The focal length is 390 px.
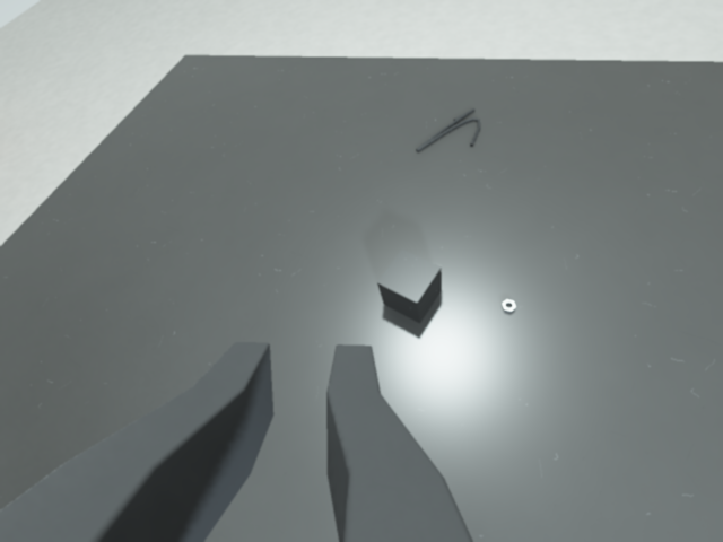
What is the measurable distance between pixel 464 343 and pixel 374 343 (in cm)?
8.0

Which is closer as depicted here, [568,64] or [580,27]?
[568,64]

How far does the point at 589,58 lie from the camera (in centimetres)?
177.0

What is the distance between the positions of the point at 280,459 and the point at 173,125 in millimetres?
539

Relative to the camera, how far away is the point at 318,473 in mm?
307

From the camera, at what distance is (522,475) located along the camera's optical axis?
0.924ft

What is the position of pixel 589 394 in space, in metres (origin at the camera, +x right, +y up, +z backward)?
(0.175, -0.095, -0.302)

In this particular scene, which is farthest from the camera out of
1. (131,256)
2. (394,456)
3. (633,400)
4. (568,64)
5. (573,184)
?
(568,64)

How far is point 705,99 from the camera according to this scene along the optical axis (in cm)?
44.4

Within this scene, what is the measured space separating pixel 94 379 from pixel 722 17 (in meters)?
2.625

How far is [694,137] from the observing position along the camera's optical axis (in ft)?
1.372

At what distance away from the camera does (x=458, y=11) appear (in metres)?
2.203

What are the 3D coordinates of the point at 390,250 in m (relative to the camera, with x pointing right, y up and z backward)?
(0.030, 0.022, -0.412)

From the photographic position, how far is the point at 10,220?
191.2 centimetres

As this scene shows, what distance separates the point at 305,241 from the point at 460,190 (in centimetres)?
18.2

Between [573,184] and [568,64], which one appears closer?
[573,184]

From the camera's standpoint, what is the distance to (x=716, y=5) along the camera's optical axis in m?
1.808
